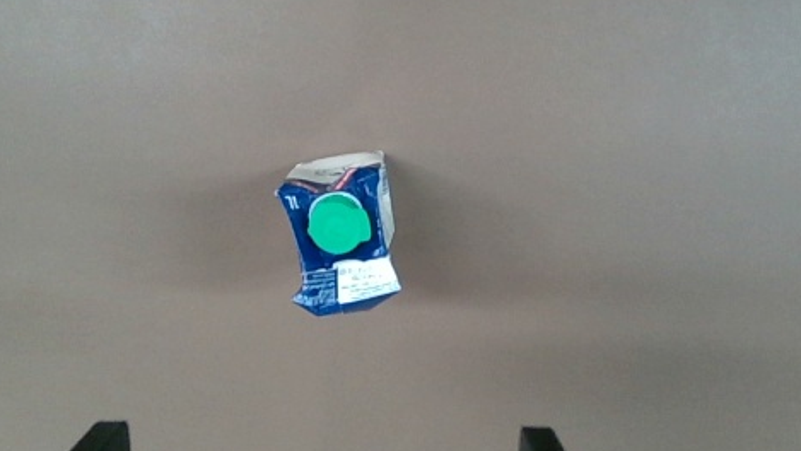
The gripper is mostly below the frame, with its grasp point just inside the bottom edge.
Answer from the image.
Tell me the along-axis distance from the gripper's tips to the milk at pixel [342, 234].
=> Looks like 20.3 centimetres.
